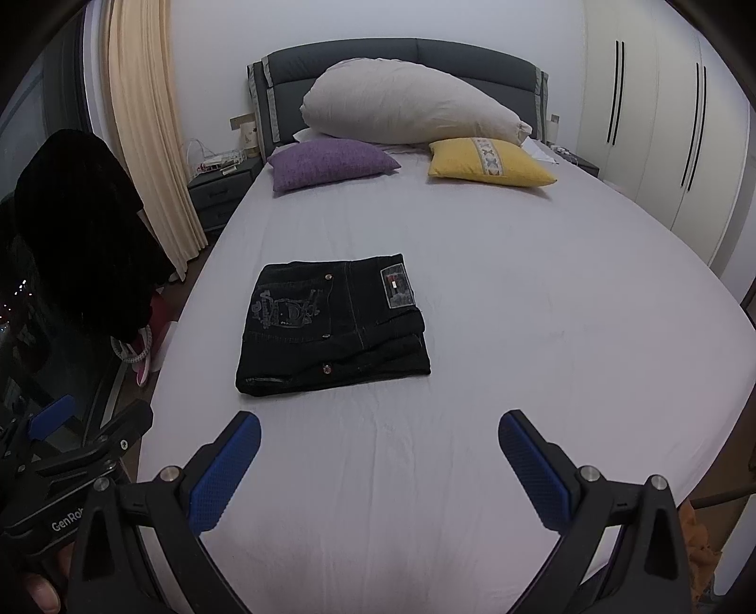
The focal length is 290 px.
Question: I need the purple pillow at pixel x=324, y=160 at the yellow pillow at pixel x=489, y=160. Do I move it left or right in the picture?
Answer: right

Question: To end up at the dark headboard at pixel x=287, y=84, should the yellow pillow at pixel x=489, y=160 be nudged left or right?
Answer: left

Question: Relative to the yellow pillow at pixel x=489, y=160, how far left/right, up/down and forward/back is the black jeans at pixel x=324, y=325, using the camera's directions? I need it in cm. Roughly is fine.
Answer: 47 cm to the left, 57 cm down, 43 cm back

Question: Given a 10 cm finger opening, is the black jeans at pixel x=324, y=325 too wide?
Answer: yep

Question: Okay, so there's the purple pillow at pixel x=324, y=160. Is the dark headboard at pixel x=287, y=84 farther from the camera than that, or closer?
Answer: farther

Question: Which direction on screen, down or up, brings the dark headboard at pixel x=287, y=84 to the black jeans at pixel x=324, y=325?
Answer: down

